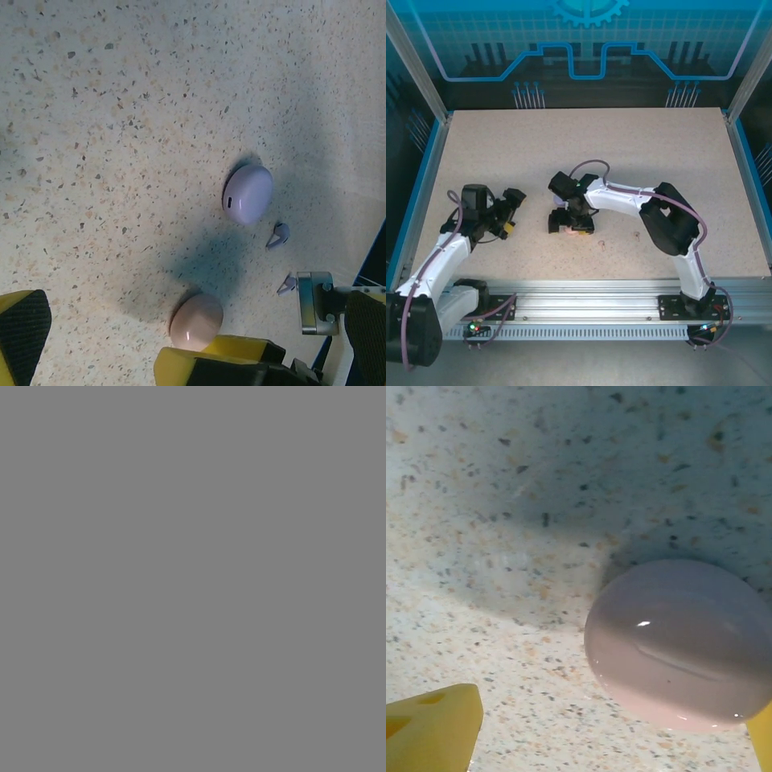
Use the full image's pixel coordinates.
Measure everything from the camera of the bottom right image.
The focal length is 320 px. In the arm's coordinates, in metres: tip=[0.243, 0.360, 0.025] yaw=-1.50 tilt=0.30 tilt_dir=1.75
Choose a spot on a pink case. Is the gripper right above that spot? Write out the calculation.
Pink case: pixel (687, 643)
Going straight down, the gripper lands at: (611, 699)
Gap right in the picture ≈ 0.019 m
Gap up in the picture ≈ 0.027 m
Picture right, in the arm's axes = (cos(yaw), sin(yaw)) = (cos(-1.50), sin(-1.50)) = (0.071, -0.997)
Picture up, in the arm's axes = (-sin(yaw), cos(yaw)) = (0.997, 0.071)
Move = gap right × picture right + gap up × picture up = 0.019 × (0.071, -0.997) + 0.027 × (0.997, 0.071) = (0.028, -0.017) m
Goal = tip + move = (0.243, 0.360) + (0.028, -0.017) = (0.271, 0.343) m
Distance to move = √(0.028² + (-0.017)²) = 0.033 m
Lined up (within 0.02 m)? 0.033 ≥ 0.02, so no
